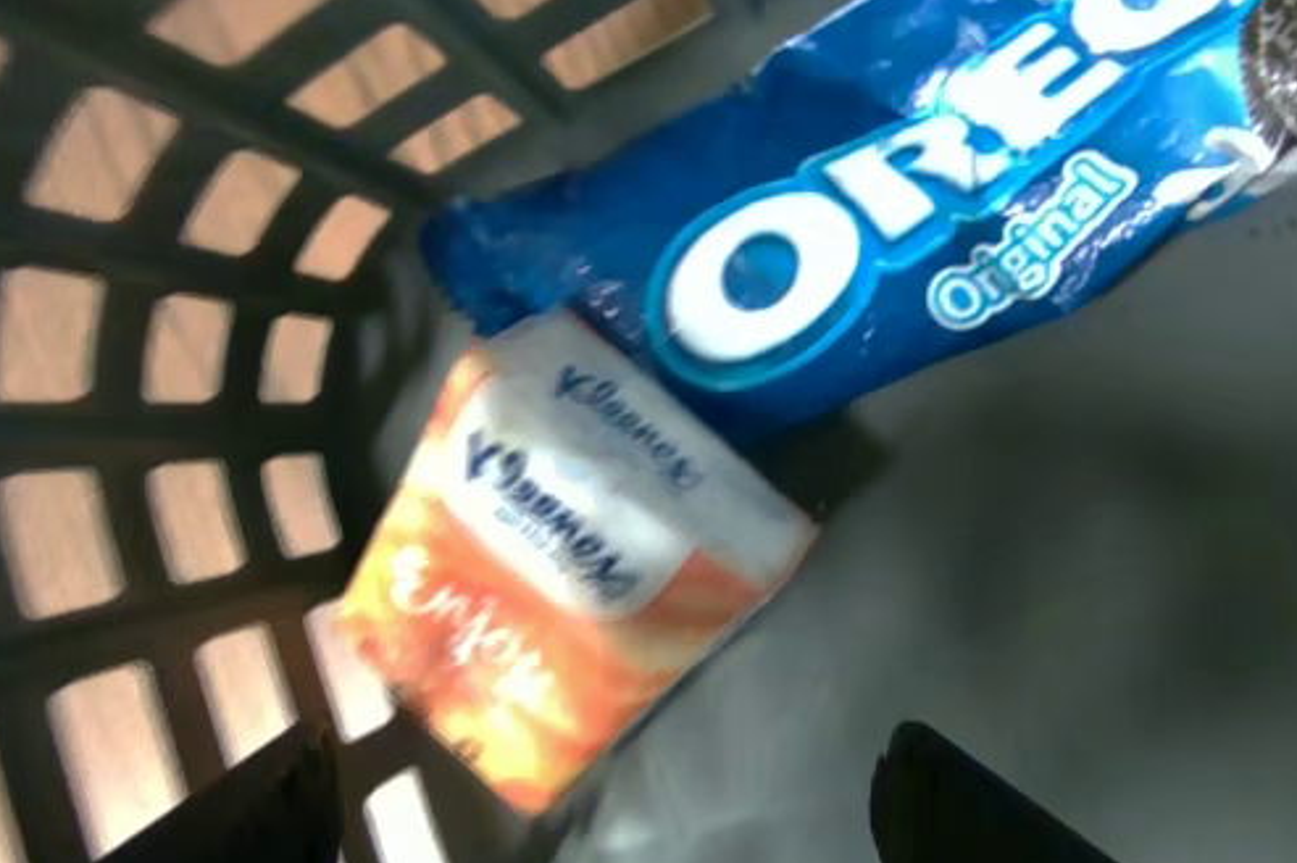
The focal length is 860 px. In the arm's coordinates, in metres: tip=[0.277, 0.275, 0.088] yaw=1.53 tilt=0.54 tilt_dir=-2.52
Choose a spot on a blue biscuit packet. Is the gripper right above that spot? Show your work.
Blue biscuit packet: pixel (961, 151)
Spot straight below the gripper: (664, 697)
Error right in the image ≈ 0.038 m
Error up in the image ≈ 0.079 m
Image right, in the arm's axes = (cos(yaw), sin(yaw)) = (cos(1.53), sin(1.53)) = (0.041, 0.999)
Image up, in the arm's axes = (-sin(yaw), cos(yaw)) = (-0.999, 0.041)
Move = error right · image right + error up · image up = 0.038 · (0.041, 0.999) + 0.079 · (-0.999, 0.041) = (-0.077, 0.041) m
Target = tip + move = (0.277, 0.275) + (-0.077, 0.041) = (0.200, 0.316) m
Length of the move = √((-0.077)² + 0.041²) = 0.087 m
Lined up (within 0.02 m)? 0.087 ≥ 0.02, so no
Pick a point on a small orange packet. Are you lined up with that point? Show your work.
Small orange packet: pixel (582, 543)
Spot straight below the gripper: (664, 697)
Error right in the image ≈ -0.010 m
Error up in the image ≈ 0.023 m
Image right, in the arm's axes = (cos(yaw), sin(yaw)) = (cos(1.53), sin(1.53)) = (0.041, 0.999)
Image up, in the arm's axes = (-sin(yaw), cos(yaw)) = (-0.999, 0.041)
Move = error right · image right + error up · image up = -0.010 · (0.041, 0.999) + 0.023 · (-0.999, 0.041) = (-0.023, -0.009) m
Target = tip + move = (0.277, 0.275) + (-0.023, -0.009) = (0.254, 0.266) m
Length of the move = √((-0.023)² + (-0.009)²) = 0.025 m
Lined up (within 0.02 m)? 0.025 ≥ 0.02, so no
